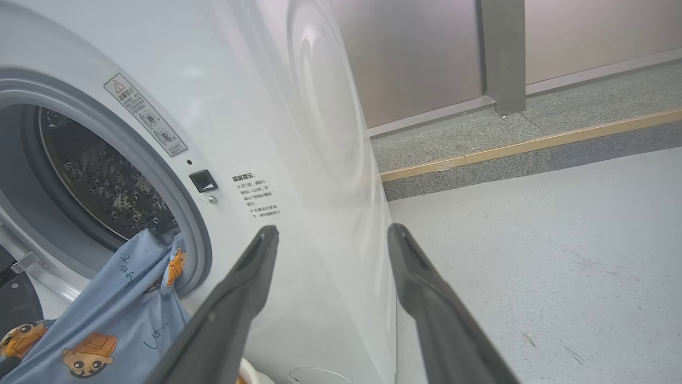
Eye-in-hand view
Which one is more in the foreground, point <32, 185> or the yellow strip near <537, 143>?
point <32, 185>

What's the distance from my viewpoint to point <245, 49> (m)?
0.206 m

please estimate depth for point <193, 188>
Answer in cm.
28.4 cm

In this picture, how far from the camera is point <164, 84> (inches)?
8.3 in

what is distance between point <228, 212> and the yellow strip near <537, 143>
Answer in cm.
89.9 cm

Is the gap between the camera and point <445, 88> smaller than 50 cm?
no

